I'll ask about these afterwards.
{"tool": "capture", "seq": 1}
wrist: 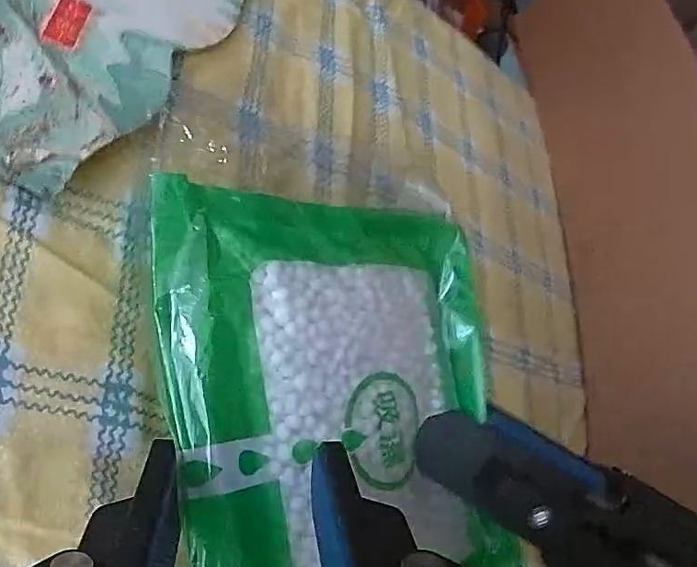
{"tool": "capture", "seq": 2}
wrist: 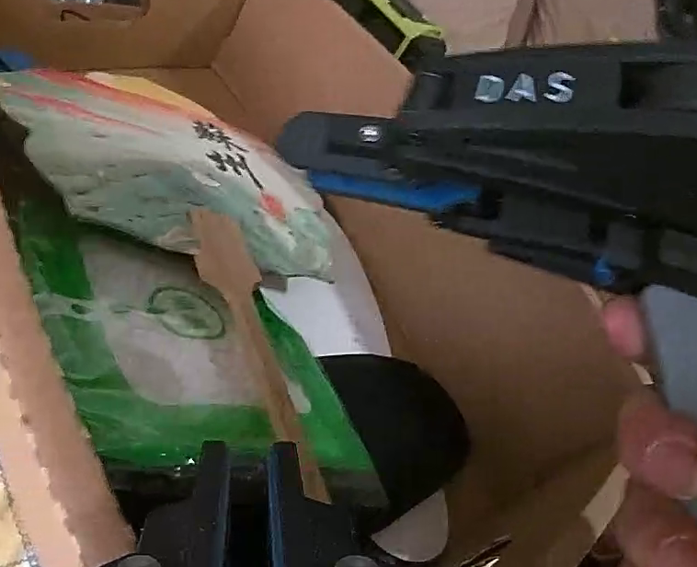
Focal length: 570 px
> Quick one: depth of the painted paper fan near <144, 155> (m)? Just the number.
0.251
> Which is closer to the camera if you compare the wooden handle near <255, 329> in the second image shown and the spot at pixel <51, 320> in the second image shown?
spot at pixel <51, 320> in the second image shown
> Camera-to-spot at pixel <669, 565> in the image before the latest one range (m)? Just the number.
0.088
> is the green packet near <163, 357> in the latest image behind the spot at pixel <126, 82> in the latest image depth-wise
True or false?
false
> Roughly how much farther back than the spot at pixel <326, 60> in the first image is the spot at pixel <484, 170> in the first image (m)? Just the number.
0.056
